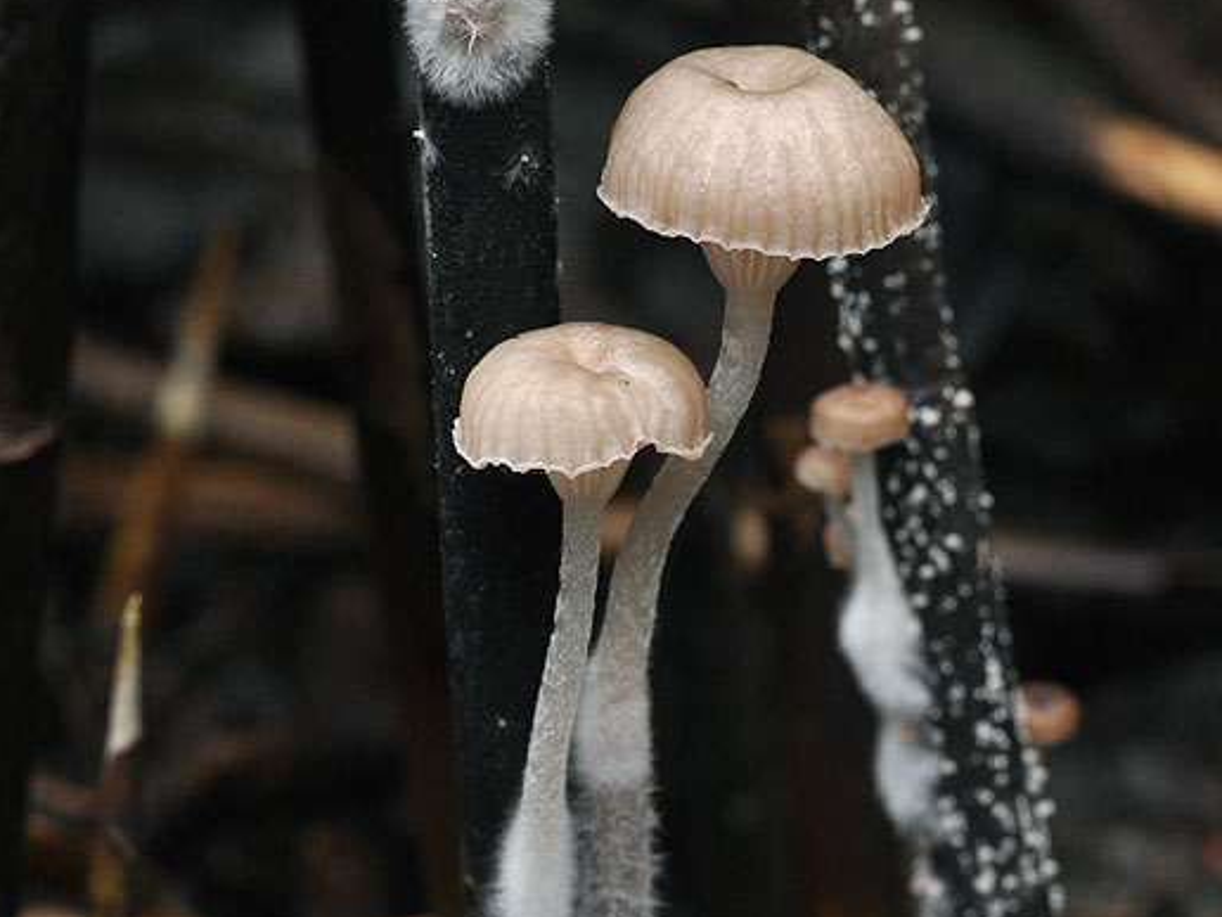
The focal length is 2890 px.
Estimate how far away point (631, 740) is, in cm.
12.1
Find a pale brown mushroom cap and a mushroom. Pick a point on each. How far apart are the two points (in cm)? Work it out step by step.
Pale brown mushroom cap: pixel (761, 157), depth ~ 10.6 cm
Mushroom: pixel (754, 226), depth ~ 10.6 cm
Offset in the image plane ~ 0.3 cm
Depth offset = 10.6 - 10.6 = 0.0 cm
Total distance = sqrt(offset in the image plane**2 + depth offset**2) = sqrt(0.3**2 + 0.0**2) = 0.3 cm
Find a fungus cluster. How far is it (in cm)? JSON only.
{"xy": [586, 427], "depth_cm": 10.6}
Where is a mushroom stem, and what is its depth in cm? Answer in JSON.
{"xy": [626, 714], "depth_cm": 12.0}
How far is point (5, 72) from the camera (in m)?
0.129
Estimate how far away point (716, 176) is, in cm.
10.6
